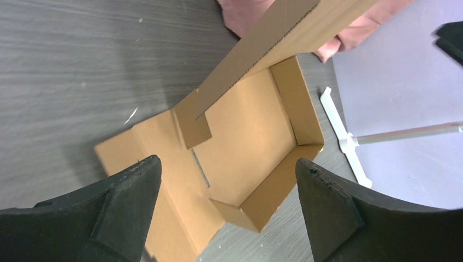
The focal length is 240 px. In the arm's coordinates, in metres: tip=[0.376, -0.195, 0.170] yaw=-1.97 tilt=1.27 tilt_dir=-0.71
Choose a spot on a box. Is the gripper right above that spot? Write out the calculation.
Box: pixel (229, 142)
Where the gripper would land: (129, 176)
Error right in the image ≈ 0.148 m
Error up in the image ≈ 0.063 m
Image right, in the arm's axes = (cos(yaw), sin(yaw)) = (cos(-1.97), sin(-1.97)) = (-0.389, -0.921)
Image up, in the arm's axes = (-sin(yaw), cos(yaw)) = (0.921, -0.389)
Move = error right · image right + error up · image up = 0.148 · (-0.389, -0.921) + 0.063 · (0.921, -0.389) = (0.000, -0.161) m
Goal = tip + move = (0.376, -0.195) + (0.000, -0.161) = (0.376, -0.356) m
Distance to move = √(0.000² + (-0.161)²) = 0.161 m
Lined up (within 0.02 m)? 0.161 ≥ 0.02, so no
